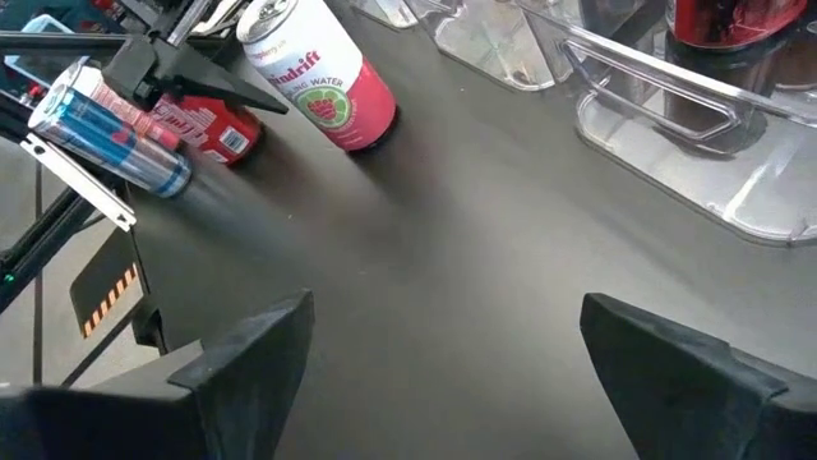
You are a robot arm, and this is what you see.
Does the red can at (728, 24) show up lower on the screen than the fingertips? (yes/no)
No
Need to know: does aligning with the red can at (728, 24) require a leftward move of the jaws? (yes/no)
No
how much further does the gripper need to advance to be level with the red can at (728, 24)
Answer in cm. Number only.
14.7
